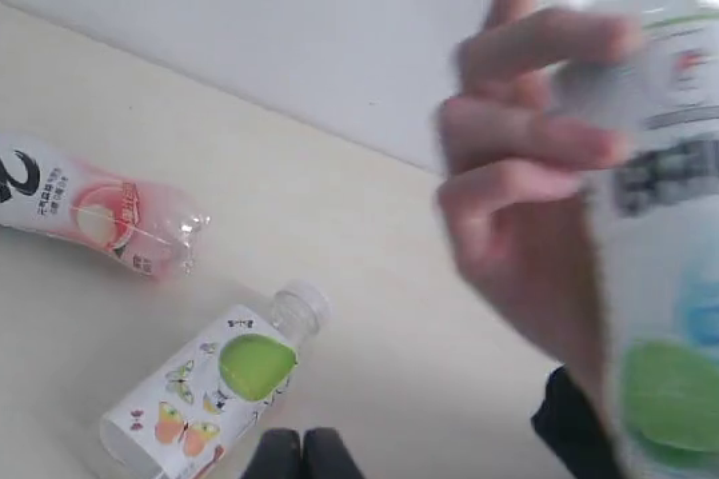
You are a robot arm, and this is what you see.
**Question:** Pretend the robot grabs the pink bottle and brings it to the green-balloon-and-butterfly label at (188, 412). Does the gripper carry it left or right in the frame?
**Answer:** Right.

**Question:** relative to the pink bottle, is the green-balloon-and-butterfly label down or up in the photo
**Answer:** Down.

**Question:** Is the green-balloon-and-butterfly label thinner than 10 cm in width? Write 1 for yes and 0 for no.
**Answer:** 1

